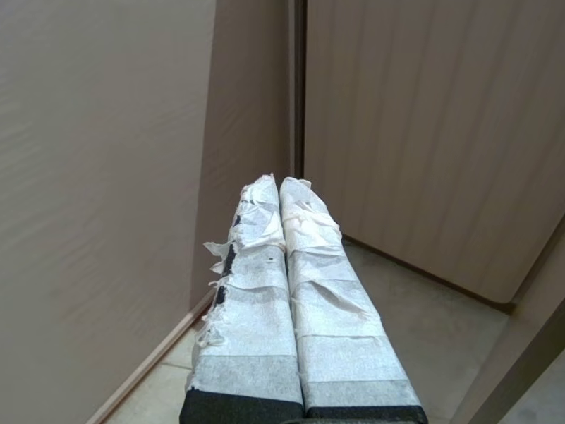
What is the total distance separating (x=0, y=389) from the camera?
510 mm

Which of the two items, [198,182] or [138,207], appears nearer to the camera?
[138,207]

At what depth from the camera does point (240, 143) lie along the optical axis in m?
0.758

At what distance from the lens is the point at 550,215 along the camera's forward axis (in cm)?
68.1

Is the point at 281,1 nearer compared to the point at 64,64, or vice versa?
the point at 64,64

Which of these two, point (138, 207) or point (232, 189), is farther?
point (232, 189)

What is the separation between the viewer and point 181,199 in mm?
680

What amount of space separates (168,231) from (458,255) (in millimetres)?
503

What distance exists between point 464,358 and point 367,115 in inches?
18.05

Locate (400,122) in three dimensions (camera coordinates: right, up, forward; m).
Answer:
(0.173, 0.134, 0.711)

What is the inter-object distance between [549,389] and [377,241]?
372mm

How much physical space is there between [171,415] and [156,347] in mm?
117

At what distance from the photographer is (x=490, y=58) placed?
58.1 centimetres

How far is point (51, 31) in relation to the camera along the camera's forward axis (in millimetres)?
396

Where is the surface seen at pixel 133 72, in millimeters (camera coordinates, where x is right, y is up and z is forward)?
(-167, 156, 500)

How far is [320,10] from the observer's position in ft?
2.150

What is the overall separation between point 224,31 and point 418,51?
25.6 cm

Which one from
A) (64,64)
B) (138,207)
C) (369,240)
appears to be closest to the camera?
(64,64)

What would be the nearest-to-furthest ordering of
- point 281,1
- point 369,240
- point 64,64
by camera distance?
point 64,64, point 281,1, point 369,240

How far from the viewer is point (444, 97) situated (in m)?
0.646

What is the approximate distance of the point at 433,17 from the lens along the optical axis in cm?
58.4

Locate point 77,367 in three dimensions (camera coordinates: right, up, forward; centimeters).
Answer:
(-29.3, -22.2, 62.4)

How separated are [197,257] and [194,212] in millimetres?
106
